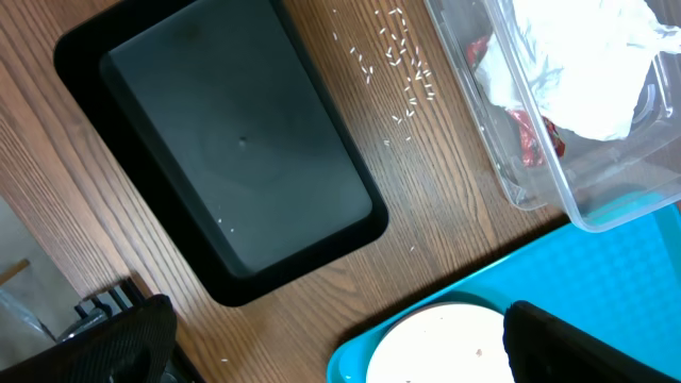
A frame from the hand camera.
1. I'd like to know which is nearer the camera: the spot at (486, 344) or the spot at (356, 48).
1: the spot at (486, 344)
2: the spot at (356, 48)
2
2. The spot at (313, 80) — depth?
1: 320 millimeters
2: 175 millimeters
1
3. what depth is the spot at (250, 148) at
1: 80 millimeters
2: 128 millimeters
3: 206 millimeters
4: 331 millimeters
4
4. Compute the depth of the spot at (211, 28) in camera coordinates.
1: 304 millimeters
2: 178 millimeters
1
5. The spot at (354, 265) is how far from the camera?
1: 367 millimeters
2: 543 millimeters
1
